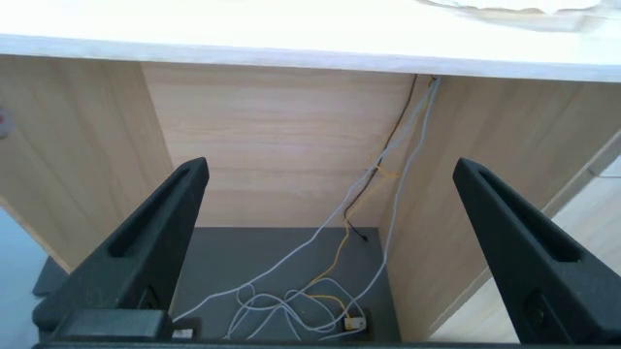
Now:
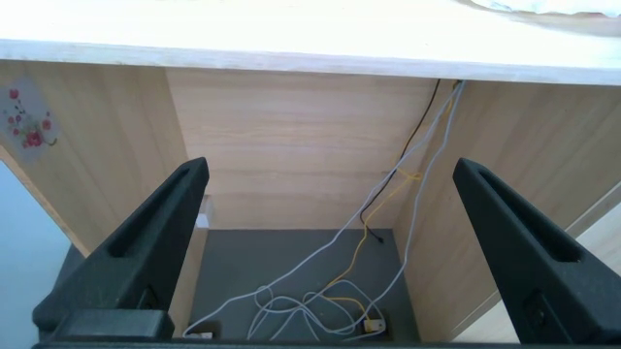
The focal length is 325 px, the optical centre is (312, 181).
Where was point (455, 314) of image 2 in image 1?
[431, 311]
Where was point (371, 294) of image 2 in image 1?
[352, 292]
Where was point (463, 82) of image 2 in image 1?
[438, 80]
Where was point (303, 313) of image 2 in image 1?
[284, 311]
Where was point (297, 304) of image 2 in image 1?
[278, 302]
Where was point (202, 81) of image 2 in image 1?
[179, 79]
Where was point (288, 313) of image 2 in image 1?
[269, 310]
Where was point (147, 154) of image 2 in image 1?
[120, 150]
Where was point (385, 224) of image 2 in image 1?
[369, 223]
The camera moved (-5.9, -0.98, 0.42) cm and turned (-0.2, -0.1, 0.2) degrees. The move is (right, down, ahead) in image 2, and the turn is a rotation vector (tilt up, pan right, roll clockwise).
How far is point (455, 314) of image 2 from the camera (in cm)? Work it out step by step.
In image 1: (431, 311)
Lens distortion: small
Without the rotation = (431, 311) rotated by (0.2, 0.1, -0.2) degrees = (432, 309)
Disparity in x = 432 - 455 = -23 px
Pixels from centre = 432 - 312 = 120 px
Depth = (focal length × move right - pixels from centre × move ahead) / disparity = (325 × (-5.9) - 120 × 0.42) / (-23) = (-1917.5 - 50.4) / (-23) = -1967.9 / (-23) = 85.6 cm
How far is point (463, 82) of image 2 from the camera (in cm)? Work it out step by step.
In image 1: (438, 80)
Lens distortion: small
Without the rotation = (438, 80) rotated by (0.2, 0.1, -0.2) degrees = (438, 78)
Disparity in x = 438 - 463 = -25 px
Pixels from centre = 438 - 312 = 126 px
Depth = (focal length × move right - pixels from centre × move ahead) / disparity = (325 × (-5.9) - 126 × 0.42) / (-25) = (-1917.5 - 52.92) / (-25) = -1970.42 / (-25) = 78.8 cm
